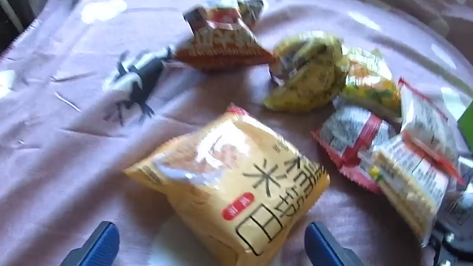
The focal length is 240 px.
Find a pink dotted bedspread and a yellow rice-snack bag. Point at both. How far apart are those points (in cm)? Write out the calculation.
Pink dotted bedspread: pixel (26, 178), depth ~ 12.2 cm
Yellow rice-snack bag: pixel (234, 180), depth ~ 10.7 cm
Difference in the image plane ~ 13.4 cm
Depth difference = 12.2 - 10.7 = 1.5 cm
Straight-line distance = sqrt(difference in the image plane**2 + depth difference**2) = sqrt(13.4**2 + 1.5**2) = 13.5 cm
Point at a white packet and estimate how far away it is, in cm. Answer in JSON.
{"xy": [414, 187], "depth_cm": 9.6}
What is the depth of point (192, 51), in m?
0.17
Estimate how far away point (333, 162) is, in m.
0.14
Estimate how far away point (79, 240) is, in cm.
11.2
